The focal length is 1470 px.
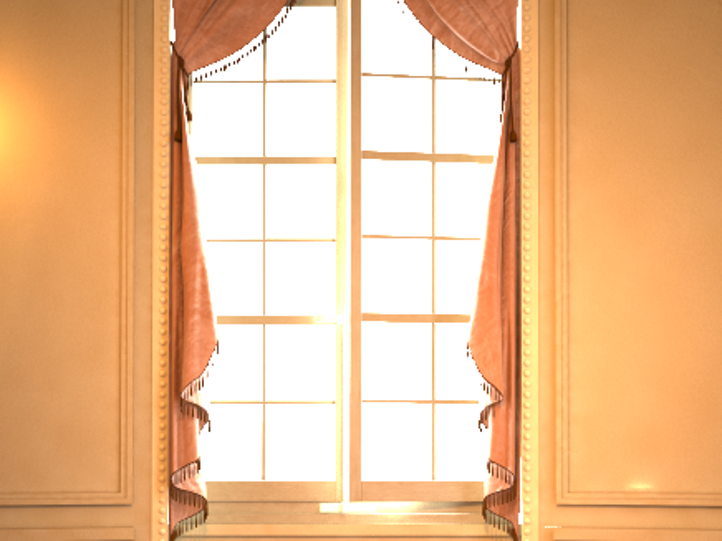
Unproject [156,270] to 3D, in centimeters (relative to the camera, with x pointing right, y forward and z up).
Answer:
(-75, 550, 0)

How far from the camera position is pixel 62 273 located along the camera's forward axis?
17.8ft

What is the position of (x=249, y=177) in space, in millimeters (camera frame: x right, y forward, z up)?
(-432, 5805, 355)

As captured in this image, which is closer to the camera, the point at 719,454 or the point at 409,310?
the point at 719,454

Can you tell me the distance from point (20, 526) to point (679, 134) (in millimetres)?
2757

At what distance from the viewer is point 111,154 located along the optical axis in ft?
18.1

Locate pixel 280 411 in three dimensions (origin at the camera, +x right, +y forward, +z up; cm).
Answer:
(-31, 568, -55)

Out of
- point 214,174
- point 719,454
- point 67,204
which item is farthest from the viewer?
point 214,174

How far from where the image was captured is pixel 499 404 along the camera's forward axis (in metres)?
5.34

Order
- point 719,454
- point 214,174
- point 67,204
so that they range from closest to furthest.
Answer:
point 719,454 → point 67,204 → point 214,174

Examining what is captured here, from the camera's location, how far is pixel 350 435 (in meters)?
5.53

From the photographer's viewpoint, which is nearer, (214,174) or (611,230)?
(611,230)

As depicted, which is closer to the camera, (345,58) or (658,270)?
(658,270)

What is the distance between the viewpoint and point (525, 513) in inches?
210

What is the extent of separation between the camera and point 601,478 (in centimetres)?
526

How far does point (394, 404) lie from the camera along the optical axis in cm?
558

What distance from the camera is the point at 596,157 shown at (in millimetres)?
5412

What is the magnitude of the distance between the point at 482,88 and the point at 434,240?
627 mm

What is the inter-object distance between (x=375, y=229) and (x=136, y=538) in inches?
57.8

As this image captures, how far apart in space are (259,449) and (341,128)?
1287 millimetres

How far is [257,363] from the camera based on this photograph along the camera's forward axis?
5713 millimetres

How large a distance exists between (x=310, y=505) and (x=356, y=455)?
0.96ft

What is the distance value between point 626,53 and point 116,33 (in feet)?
6.15
